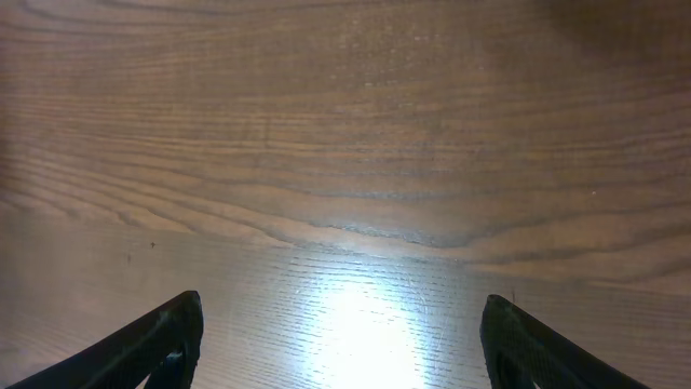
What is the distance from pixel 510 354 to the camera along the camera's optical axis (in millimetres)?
80

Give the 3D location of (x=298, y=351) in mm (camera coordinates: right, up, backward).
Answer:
(-39, -141, -309)

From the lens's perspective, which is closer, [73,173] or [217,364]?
[217,364]

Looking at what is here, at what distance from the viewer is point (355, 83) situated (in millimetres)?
272

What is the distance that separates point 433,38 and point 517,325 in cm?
22.4

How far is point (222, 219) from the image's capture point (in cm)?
32.5

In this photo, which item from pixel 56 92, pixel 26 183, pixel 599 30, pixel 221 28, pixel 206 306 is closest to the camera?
pixel 599 30

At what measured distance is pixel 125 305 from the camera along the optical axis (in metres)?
0.377

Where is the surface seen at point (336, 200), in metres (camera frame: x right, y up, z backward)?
(-0.005, -0.006, -0.285)

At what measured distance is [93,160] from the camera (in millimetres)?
375

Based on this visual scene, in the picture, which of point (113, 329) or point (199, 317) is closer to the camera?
point (199, 317)

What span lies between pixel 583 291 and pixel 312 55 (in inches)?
10.24

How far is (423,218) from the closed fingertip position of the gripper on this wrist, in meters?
0.180

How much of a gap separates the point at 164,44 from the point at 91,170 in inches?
6.42

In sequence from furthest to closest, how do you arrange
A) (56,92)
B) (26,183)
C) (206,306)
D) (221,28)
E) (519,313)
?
(26,183) > (56,92) > (206,306) > (221,28) > (519,313)

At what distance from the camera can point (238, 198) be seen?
12.49 inches

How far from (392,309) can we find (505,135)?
0.508 ft

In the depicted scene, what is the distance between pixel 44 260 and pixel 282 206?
33.3 cm

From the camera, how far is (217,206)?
325mm

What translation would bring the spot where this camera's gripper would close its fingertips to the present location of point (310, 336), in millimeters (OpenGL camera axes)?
(-27, -90, -209)

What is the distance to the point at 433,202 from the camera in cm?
26.0

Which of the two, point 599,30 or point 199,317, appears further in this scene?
point 599,30

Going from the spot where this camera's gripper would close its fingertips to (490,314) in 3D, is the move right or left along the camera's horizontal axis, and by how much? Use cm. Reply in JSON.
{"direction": "right", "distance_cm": 3.8}

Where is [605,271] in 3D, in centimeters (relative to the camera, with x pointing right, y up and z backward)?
(17.2, -5.2, -22.7)

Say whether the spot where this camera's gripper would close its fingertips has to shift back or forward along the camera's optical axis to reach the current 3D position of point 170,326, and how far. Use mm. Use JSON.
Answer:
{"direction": "back", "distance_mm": 17}

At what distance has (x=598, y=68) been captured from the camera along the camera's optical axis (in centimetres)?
21.9

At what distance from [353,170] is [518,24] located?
15.1cm
